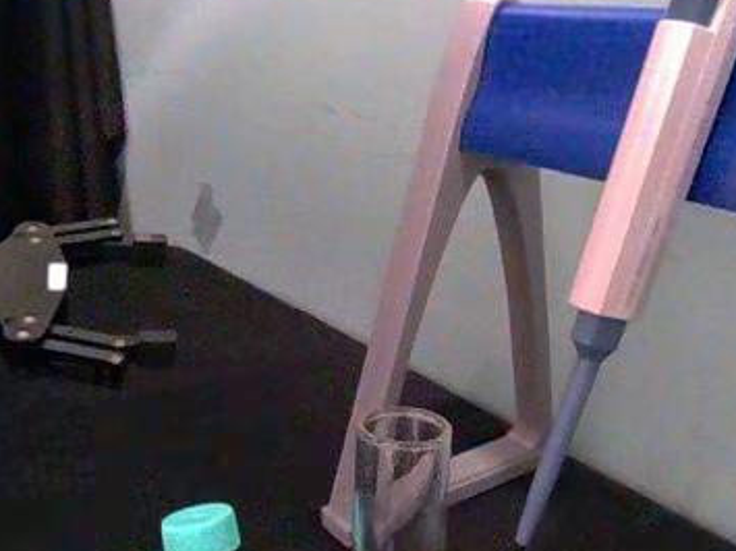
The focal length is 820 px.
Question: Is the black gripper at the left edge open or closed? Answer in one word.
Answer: Open

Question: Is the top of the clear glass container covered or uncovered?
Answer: Uncovered, with no lid on

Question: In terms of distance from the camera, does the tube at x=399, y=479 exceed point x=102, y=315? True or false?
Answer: false

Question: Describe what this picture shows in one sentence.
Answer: A black robot gripper is at the left over a black surface, with a pipette-like tool hanging on a pale stand with a blue crossbar, and a clear glass container and a teal cap-like object in the foreground.

